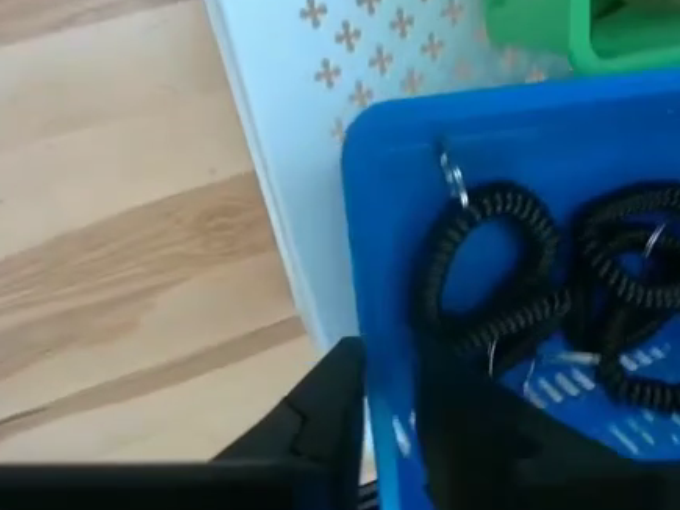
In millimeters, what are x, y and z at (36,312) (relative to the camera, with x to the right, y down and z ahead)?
(-161, 30, 268)

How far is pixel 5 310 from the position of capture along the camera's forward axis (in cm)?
26.3

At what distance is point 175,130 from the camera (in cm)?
26.3

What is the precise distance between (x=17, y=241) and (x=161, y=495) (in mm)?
269

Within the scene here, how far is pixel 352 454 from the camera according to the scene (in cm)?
7.0

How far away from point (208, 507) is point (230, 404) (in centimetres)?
29.4

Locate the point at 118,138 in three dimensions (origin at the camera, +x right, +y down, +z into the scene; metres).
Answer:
(-0.112, -0.059, 0.257)

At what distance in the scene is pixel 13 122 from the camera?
24.2 centimetres

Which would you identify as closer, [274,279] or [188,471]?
[188,471]

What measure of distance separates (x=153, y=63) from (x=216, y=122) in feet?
0.13

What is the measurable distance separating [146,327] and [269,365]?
76mm

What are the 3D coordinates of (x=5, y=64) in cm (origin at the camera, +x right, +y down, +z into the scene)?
(-15.5, -8.8, 23.6)

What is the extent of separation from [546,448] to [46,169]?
264 millimetres

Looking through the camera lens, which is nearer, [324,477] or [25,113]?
[324,477]

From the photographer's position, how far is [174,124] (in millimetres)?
262

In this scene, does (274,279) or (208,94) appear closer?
(208,94)

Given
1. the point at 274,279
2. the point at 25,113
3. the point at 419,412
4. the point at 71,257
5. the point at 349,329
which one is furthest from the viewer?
the point at 274,279

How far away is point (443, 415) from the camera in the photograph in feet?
0.26

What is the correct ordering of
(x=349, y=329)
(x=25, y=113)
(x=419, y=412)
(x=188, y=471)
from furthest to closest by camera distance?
(x=25, y=113) → (x=349, y=329) → (x=419, y=412) → (x=188, y=471)

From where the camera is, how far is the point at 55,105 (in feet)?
0.80

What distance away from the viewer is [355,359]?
9.1 cm

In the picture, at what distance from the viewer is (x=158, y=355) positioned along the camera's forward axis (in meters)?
0.29

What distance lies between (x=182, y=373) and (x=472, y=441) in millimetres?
261
